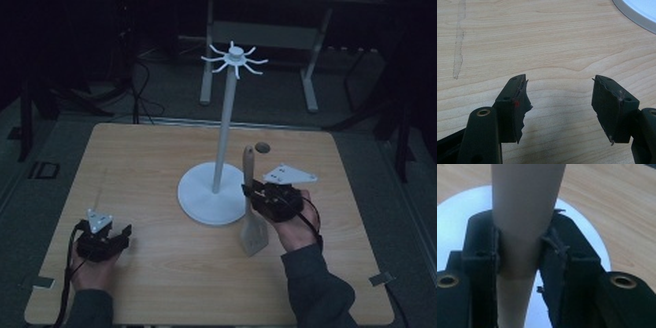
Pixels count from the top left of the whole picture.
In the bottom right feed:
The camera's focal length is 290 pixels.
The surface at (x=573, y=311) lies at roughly 8 centimetres from the camera.
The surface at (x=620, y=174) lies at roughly 44 centimetres from the camera.
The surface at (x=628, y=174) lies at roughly 44 centimetres from the camera.
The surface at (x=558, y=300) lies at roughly 8 centimetres from the camera.
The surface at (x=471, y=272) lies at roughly 7 centimetres from the camera.
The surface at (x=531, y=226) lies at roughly 9 centimetres from the camera.
